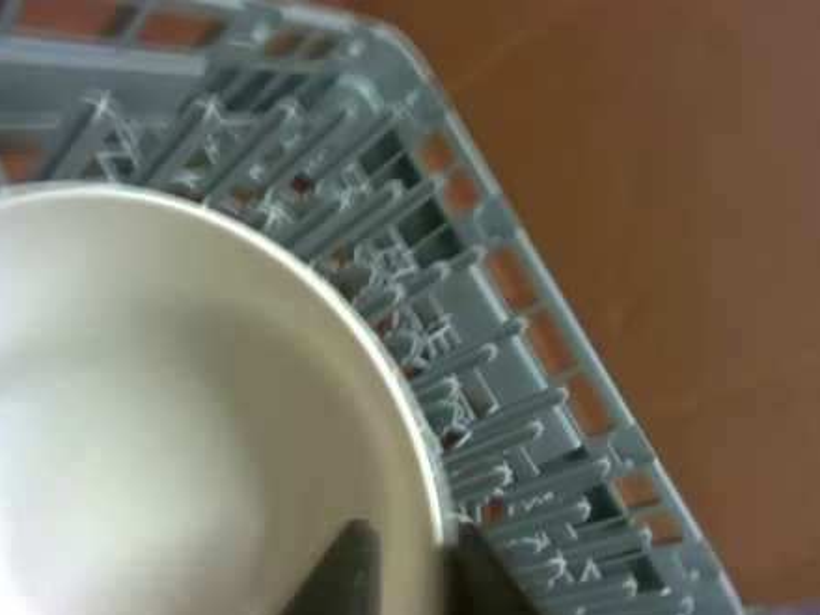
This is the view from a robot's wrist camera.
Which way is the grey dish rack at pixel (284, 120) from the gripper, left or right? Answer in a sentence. The answer is left.
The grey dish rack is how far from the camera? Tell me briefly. About 28.8cm from the camera.
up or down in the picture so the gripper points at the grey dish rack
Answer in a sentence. That's a move up.
